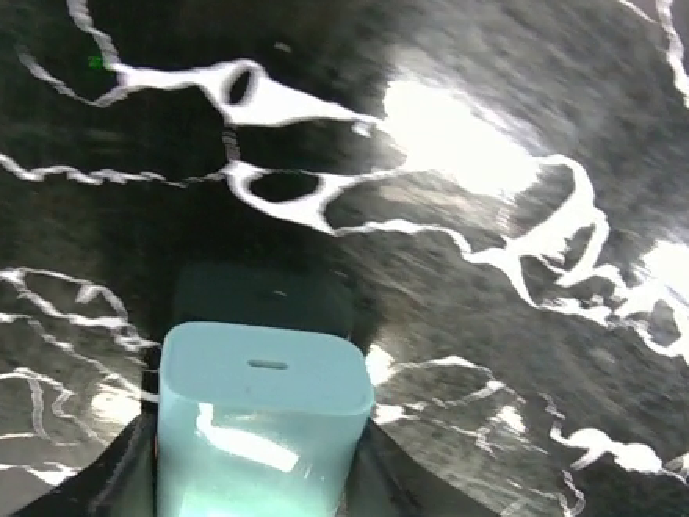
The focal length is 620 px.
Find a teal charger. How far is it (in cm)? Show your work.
Pixel: (265, 408)
Edges: (158, 430), (358, 441)
Size in pixels = √((358 - 158)² + (441 - 430)²) = 200 px
Physical size ≈ 4.0 cm
Depth = focal length · physical size / size in pixels = 620 · 4.0 / 200 = 12.4 cm
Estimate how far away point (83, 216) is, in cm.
12.1
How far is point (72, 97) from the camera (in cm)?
10.9
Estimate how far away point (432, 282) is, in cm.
13.2
